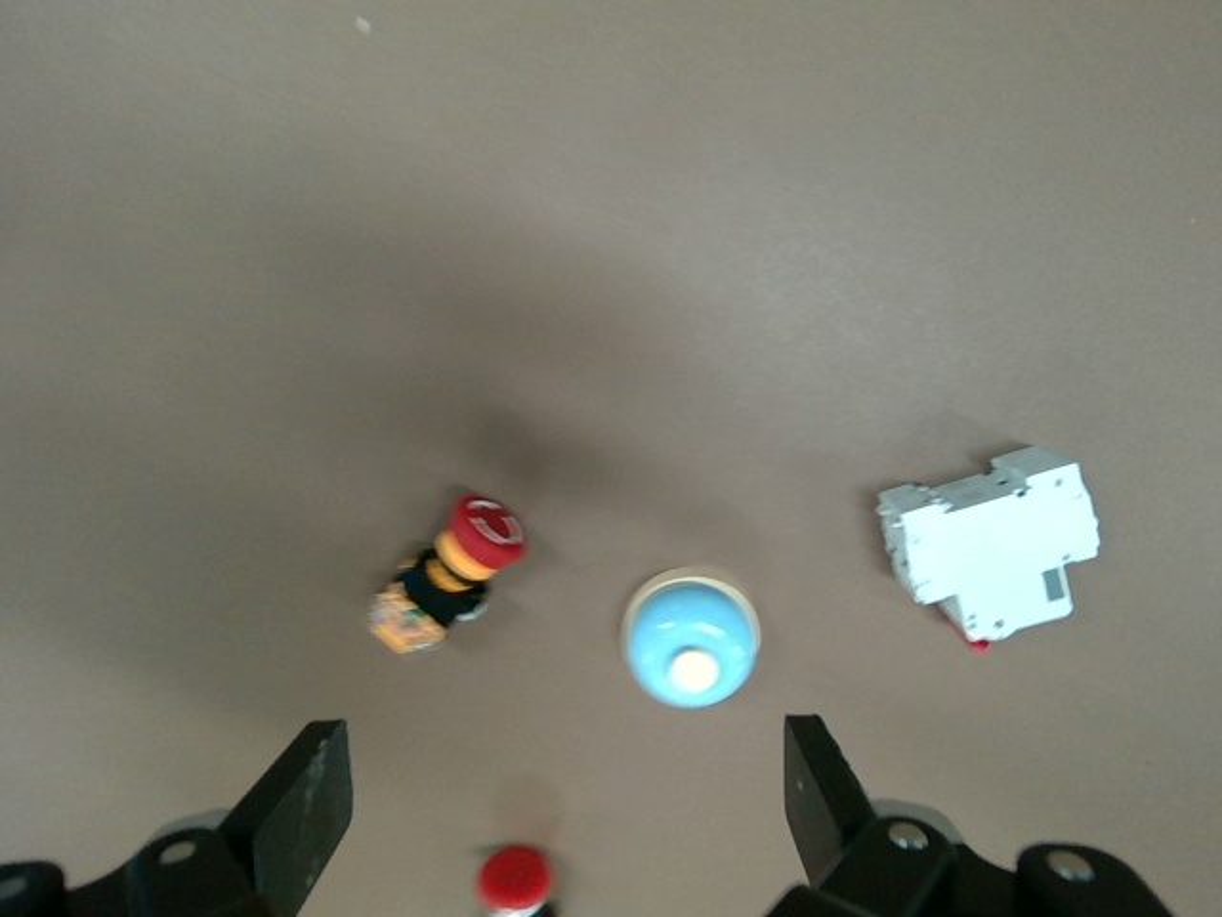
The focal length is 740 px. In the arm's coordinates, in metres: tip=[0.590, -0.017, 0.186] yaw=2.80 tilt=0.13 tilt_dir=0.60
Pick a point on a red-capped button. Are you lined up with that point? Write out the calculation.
Red-capped button: pixel (516, 877)
Going straight down, the gripper lands at: (618, 501)
Offset right in the picture ≈ -0.053 m
Offset up in the picture ≈ -0.197 m
Picture right, in the arm's axes = (cos(yaw), sin(yaw)) = (cos(2.80), sin(2.80)) = (-0.942, 0.335)
Picture up, in the arm's axes = (-sin(yaw), cos(yaw)) = (-0.335, -0.942)
Move = offset right · picture right + offset up · picture up = -0.053 · (-0.942, 0.335) + (-0.197) · (-0.335, -0.942) = (0.116, 0.168) m
Target = tip + move = (0.590, -0.017) + (0.116, 0.168) = (0.706, 0.151) m
Distance to move = √(0.116² + 0.168²) = 0.204 m
Lined up (within 0.02 m)? 0.204 ≥ 0.02, so no
